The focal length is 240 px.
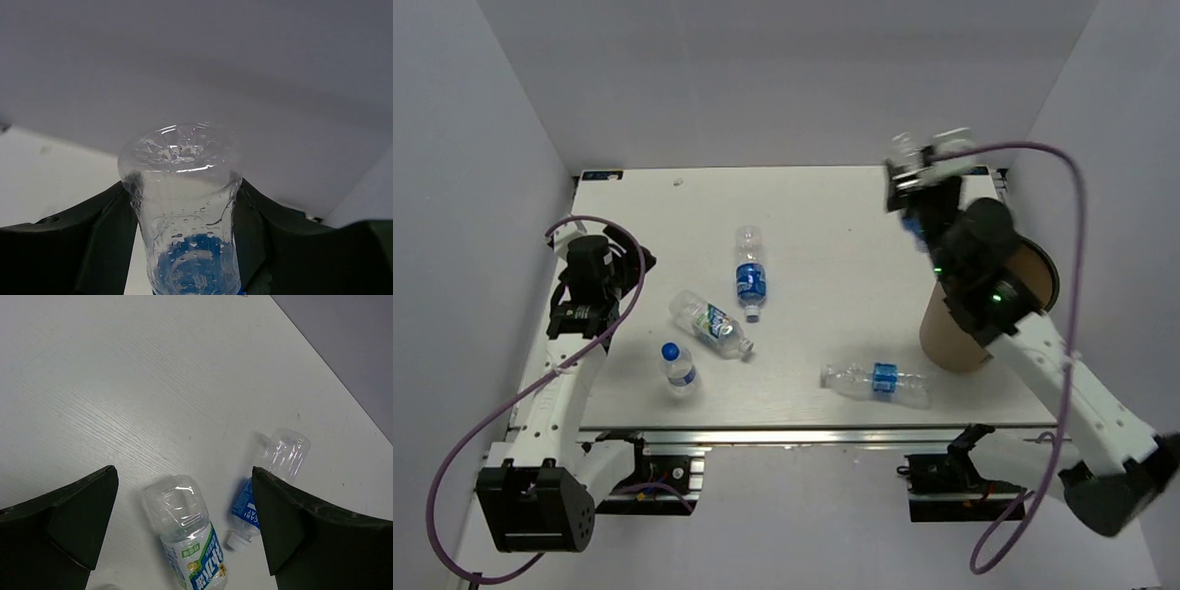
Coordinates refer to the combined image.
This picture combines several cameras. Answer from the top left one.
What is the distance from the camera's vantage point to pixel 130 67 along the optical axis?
0.59 meters

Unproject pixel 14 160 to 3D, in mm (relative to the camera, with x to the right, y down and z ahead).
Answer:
(-486, 24, 634)

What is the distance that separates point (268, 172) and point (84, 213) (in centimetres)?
65.8

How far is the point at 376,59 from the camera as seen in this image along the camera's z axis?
18.12 inches

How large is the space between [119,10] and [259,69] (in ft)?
1.07

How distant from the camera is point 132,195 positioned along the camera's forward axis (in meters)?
0.12

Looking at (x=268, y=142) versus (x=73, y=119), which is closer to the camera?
(x=268, y=142)

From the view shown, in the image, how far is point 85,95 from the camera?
0.67 metres

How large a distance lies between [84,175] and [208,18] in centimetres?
49.6

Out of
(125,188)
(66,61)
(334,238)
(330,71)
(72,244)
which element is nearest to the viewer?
(334,238)

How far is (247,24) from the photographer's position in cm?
47.4

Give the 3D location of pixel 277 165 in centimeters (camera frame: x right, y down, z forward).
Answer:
(22.7, 4.0, 67.1)

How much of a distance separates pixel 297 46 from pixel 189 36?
225mm

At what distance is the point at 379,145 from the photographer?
22.27 inches

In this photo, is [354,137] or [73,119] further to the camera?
[73,119]

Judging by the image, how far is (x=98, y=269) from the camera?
0.08 meters

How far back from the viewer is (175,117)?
649 mm
